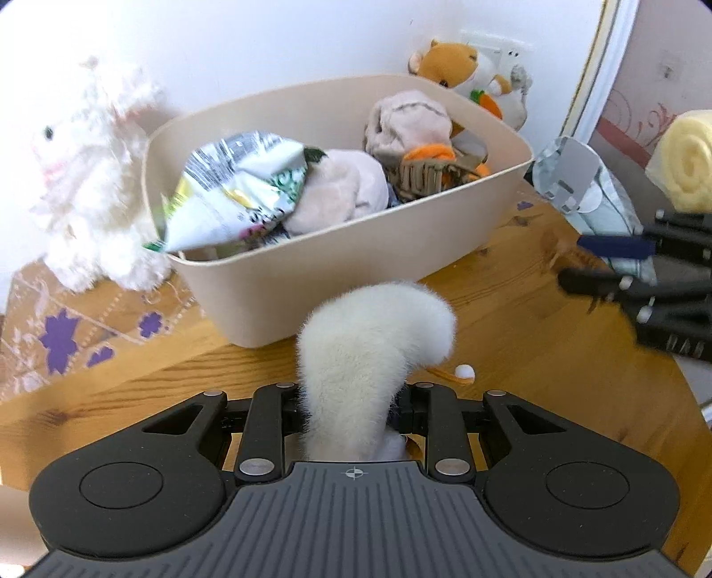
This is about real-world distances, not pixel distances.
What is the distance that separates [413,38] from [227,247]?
1.208 ft

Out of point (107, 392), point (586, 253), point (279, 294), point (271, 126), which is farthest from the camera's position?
point (586, 253)

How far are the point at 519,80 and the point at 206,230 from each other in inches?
21.59

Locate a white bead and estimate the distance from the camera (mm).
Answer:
[465,371], 247 mm

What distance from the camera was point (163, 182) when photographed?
0.22 metres

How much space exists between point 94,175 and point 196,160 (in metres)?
0.11

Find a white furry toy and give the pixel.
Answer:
(370,343)

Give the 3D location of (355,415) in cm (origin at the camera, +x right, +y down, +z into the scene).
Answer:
(0.0, 3.9, 10.9)

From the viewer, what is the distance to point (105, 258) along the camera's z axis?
22.1 cm

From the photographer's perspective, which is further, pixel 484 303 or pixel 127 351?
pixel 484 303

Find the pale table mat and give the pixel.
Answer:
(67, 329)

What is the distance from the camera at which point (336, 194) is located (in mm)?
190

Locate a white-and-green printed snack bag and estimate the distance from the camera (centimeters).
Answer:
(236, 195), 15.9 centimeters

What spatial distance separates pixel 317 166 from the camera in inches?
7.08

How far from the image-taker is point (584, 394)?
9.59 inches

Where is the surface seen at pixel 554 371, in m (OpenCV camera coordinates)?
(0.179, 0.065, 0.257)

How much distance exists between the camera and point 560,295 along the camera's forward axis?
0.30m

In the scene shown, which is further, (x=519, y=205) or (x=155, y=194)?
(x=519, y=205)

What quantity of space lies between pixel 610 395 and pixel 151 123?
1.735ft

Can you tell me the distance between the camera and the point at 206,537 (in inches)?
1.59

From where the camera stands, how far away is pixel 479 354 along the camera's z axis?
26.6 centimetres

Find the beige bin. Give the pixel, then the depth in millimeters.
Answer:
(347, 275), 200 millimeters
